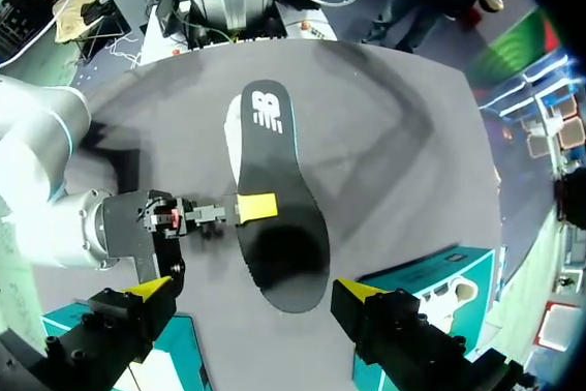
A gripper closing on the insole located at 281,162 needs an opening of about 0.074 m.
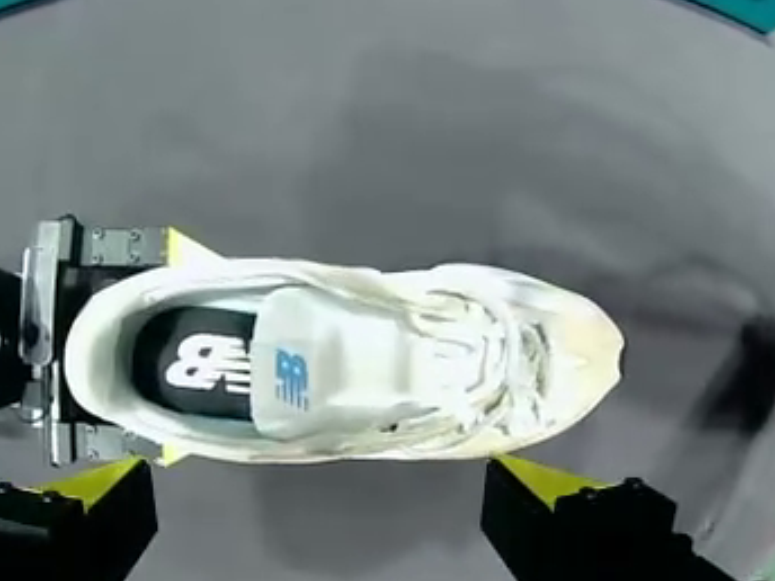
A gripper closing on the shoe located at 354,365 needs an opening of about 0.081 m.
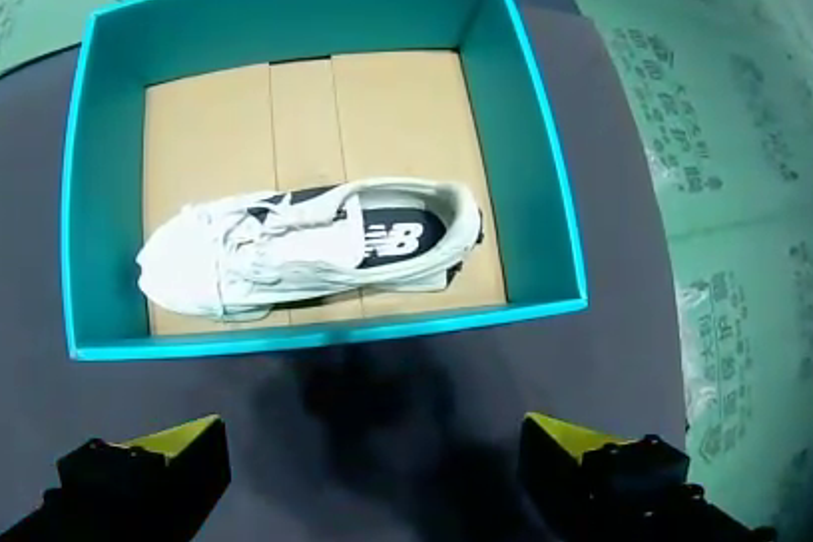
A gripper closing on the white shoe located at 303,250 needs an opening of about 0.074 m.
